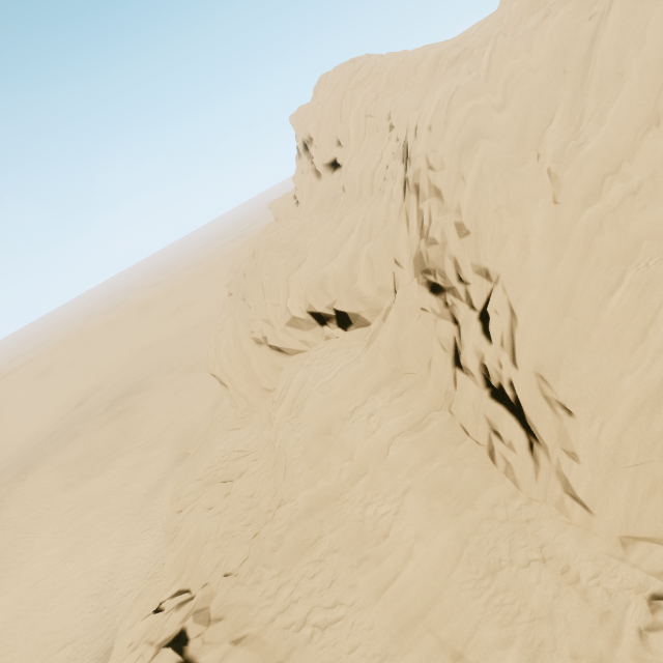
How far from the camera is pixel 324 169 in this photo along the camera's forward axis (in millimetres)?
25375

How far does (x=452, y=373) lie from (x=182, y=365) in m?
59.1

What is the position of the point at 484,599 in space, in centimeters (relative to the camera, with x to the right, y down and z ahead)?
(445, 780, 966)

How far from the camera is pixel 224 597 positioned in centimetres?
1138

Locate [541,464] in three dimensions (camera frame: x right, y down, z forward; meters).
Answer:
(7.09, 4.50, 11.21)

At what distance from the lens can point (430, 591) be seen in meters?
9.99

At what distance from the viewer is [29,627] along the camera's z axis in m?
26.5

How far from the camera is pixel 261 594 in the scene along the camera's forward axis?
11023 millimetres

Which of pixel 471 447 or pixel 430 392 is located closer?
pixel 471 447

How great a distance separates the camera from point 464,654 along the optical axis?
8.60m

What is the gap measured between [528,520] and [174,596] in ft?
45.2

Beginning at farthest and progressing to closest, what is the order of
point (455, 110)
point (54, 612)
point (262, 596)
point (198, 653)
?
point (54, 612)
point (455, 110)
point (262, 596)
point (198, 653)

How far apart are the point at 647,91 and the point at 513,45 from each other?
5490 millimetres

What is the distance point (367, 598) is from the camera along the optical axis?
9828 mm

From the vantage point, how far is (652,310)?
32.0ft

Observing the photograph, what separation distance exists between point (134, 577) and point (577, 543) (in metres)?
32.9

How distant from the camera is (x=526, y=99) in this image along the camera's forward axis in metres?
13.9

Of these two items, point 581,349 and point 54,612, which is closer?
point 581,349

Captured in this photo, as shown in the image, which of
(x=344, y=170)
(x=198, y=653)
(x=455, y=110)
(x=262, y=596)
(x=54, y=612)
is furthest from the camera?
(x=54, y=612)

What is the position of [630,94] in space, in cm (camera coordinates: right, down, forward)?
(1154, -914, 1280)

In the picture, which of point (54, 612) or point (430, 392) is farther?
point (54, 612)

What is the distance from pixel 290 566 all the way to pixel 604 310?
521 inches

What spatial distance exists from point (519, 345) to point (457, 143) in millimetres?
7686
